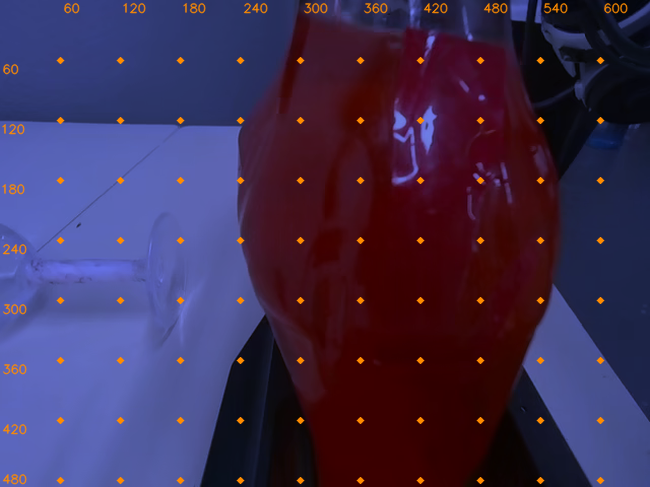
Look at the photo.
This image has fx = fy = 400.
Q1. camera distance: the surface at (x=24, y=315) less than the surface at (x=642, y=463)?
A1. no

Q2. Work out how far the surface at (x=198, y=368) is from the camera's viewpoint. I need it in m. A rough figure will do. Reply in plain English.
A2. In this image, the depth of the surface at (x=198, y=368) is roughly 0.22 m.

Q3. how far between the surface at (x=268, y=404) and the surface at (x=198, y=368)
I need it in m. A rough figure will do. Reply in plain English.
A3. The real-world distance between the surface at (x=268, y=404) and the surface at (x=198, y=368) is approximately 0.18 m.

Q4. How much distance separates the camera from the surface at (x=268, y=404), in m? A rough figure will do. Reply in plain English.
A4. From the viewpoint of this photo, the surface at (x=268, y=404) is 0.06 m away.

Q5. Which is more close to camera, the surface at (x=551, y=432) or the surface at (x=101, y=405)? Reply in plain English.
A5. Of the surface at (x=551, y=432) and the surface at (x=101, y=405), the one in front from the camera's view is the surface at (x=551, y=432).

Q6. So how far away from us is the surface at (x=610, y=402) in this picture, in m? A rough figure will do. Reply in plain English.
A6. The range from the camera to the surface at (x=610, y=402) is 0.21 m.

